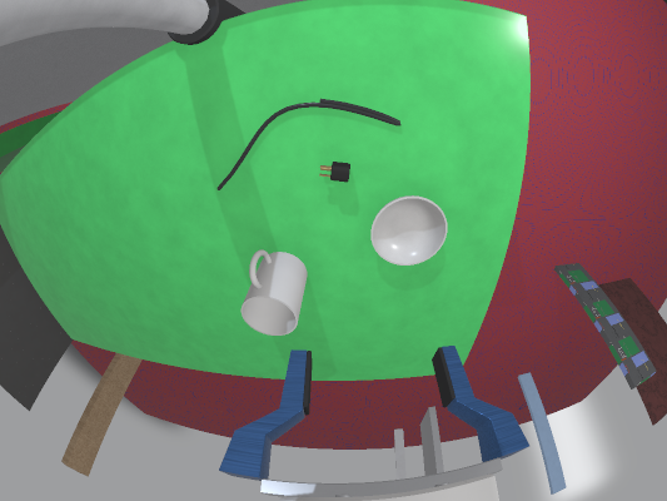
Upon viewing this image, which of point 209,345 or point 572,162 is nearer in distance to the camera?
point 209,345

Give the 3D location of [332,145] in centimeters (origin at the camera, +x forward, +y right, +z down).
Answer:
(35.9, -0.1, -14.8)

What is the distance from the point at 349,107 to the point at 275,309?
0.353 metres

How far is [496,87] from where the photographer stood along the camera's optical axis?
0.938ft

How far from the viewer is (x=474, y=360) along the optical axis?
1.910 meters

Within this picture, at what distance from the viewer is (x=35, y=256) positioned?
533 millimetres

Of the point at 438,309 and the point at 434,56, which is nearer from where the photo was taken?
the point at 434,56

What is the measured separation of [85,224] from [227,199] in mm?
431

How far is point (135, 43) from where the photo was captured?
0.578 metres

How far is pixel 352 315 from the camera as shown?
54.3 cm

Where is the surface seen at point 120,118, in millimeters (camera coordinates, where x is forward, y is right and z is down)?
(323, -373, -235)

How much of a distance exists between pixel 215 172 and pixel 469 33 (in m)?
0.437

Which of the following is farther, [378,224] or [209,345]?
[209,345]

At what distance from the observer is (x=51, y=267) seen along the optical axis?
1.811ft

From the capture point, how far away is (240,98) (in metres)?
0.321

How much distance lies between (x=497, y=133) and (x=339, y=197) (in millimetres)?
269

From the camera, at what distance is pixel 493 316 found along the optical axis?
5.278ft
